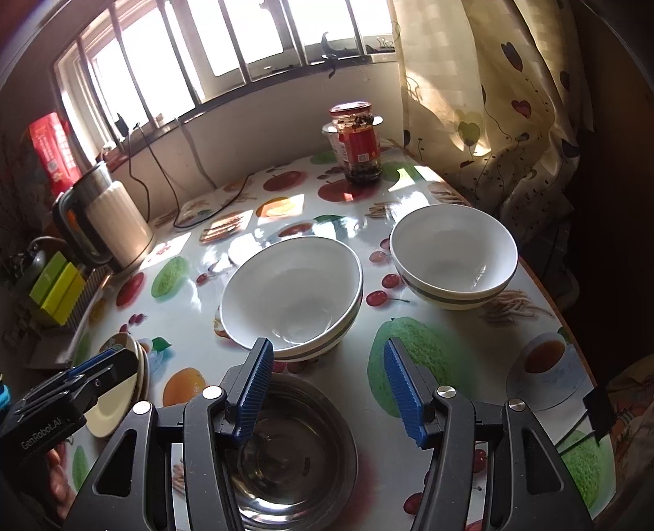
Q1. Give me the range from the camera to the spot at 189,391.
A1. I'd estimate 21.2 centimeters.

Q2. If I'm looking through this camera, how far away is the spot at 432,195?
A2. About 32.8 centimeters from the camera.

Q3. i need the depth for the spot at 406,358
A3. It's 9.5 centimeters away.

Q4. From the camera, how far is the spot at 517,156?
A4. Maybe 36.0 centimeters.

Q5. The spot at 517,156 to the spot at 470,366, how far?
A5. My estimate is 46.3 centimeters.

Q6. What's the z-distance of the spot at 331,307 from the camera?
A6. That's 20.6 centimeters.

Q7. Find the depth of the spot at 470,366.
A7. Depth: 17.1 centimeters.

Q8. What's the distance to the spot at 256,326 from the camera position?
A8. Its depth is about 19.4 centimeters.

